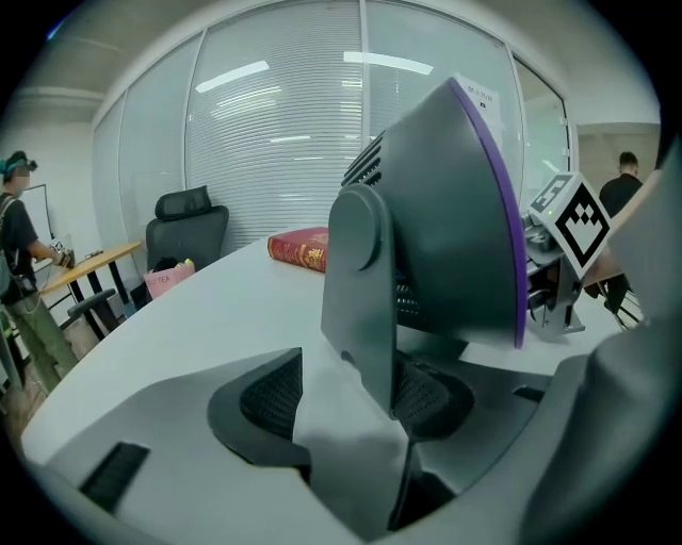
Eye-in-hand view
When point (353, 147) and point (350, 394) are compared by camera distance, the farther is point (353, 147).
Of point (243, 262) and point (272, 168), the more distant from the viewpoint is point (272, 168).
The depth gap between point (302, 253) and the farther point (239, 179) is 43.6 cm.
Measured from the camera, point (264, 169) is 70.0 cm away.
